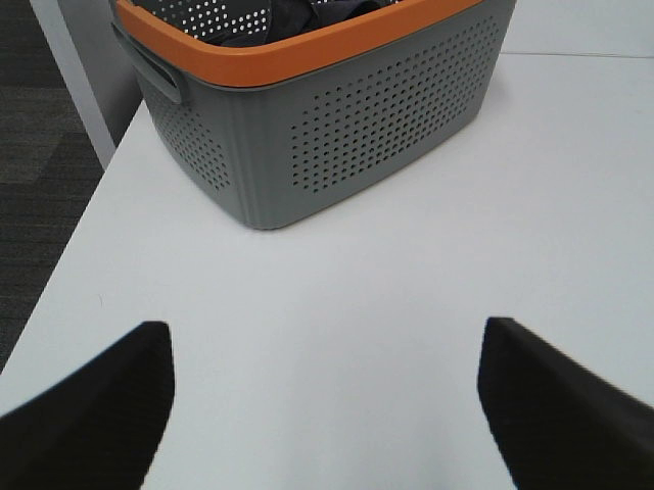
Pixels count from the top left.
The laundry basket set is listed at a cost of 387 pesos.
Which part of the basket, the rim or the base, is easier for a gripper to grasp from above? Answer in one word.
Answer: Rim
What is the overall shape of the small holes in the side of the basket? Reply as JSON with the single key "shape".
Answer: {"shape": "round"}
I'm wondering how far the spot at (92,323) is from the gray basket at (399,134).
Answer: around 31.5 cm
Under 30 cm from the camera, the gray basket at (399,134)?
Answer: nope
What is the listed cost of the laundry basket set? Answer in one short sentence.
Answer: The listed cost is 387 pesos.
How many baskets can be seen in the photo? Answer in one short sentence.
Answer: There is one basket in the photo.
